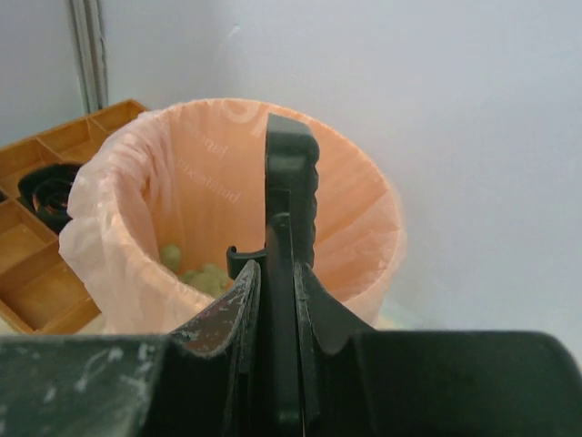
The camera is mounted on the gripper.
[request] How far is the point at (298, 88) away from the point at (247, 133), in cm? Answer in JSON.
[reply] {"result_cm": 11.7}
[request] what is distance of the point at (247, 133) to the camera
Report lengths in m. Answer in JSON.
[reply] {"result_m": 0.370}
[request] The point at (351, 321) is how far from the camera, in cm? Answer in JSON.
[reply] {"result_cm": 8.6}
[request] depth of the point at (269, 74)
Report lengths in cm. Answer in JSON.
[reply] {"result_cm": 45.4}
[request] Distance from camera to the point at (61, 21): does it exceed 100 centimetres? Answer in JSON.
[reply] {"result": false}
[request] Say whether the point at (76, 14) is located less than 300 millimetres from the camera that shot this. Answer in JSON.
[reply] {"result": false}
